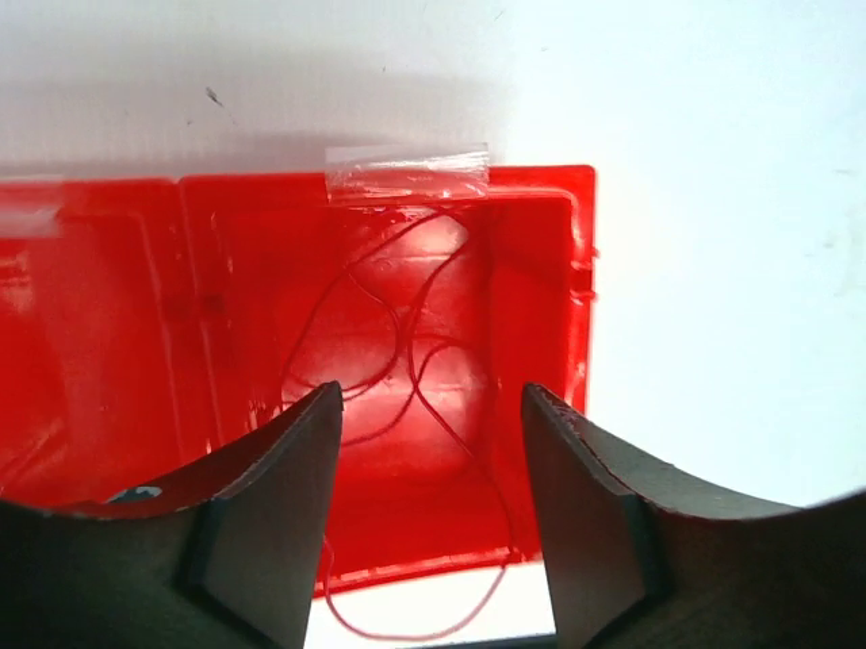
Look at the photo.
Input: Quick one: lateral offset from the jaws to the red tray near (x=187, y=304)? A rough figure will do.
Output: Approximately 7 cm left.
